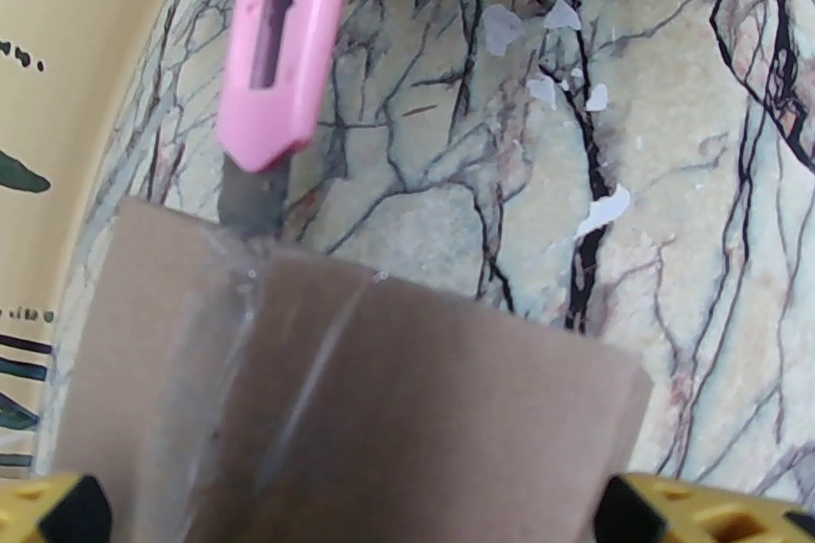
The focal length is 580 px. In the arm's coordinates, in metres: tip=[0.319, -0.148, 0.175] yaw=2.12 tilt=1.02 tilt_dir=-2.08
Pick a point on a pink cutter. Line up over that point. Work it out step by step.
Pink cutter: at (279, 38)
Going straight down, the gripper lands at: (566, 448)
Gap right in the image ~ -0.003 m
Gap up in the image ~ 0.090 m
Image right, in the arm's axes = (cos(yaw), sin(yaw)) = (cos(2.12), sin(2.12)) = (-0.522, 0.853)
Image up, in the arm's axes = (-sin(yaw), cos(yaw)) = (-0.853, -0.522)
Move = gap right * image right + gap up * image up = -0.003 * (-0.522, 0.853) + 0.090 * (-0.853, -0.522) = (-0.075, -0.050) m
Goal = tip + move = (0.319, -0.148) + (-0.075, -0.050) = (0.244, -0.198) m
Length of the move = sqrt((-0.075)**2 + (-0.050)**2) = 0.090 m
Already lined up (within 0.02 m)? 0.090 >= 0.02, so no
